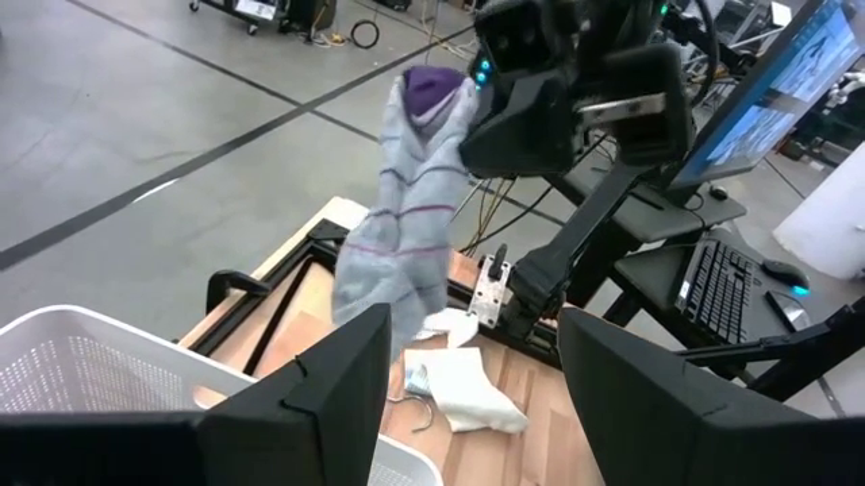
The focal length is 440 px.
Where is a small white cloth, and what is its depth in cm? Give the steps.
Pixel: (446, 375)
Edges: (466, 348), (466, 429)
Span in pixels = 429 - 348 = 81 px
True span ≈ 12.1 cm
Depth = focal length * true span / span in pixels = 440 * 12.1 / 81 = 65.7 cm
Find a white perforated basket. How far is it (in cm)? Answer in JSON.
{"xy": [83, 363], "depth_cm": 38.0}
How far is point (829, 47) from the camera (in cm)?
73.5
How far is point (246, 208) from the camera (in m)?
2.04
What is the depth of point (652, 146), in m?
0.27
